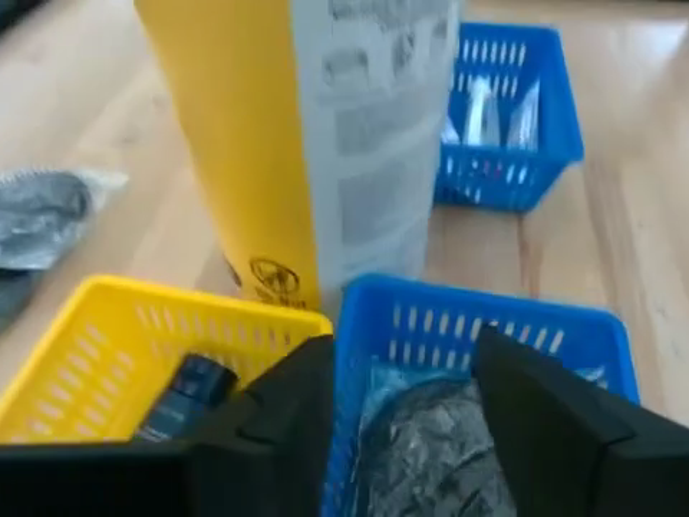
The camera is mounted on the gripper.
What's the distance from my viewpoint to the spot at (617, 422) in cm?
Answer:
6.1cm
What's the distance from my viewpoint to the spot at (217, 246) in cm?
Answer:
29.1cm
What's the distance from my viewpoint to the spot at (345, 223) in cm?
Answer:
17.3cm
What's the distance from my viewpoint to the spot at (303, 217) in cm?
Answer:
16.9cm
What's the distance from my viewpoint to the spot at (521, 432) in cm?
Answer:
8.0cm
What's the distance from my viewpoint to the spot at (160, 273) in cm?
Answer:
27.9cm
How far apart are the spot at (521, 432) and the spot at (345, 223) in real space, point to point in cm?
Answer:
10.7cm
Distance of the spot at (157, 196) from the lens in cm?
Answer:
32.1cm
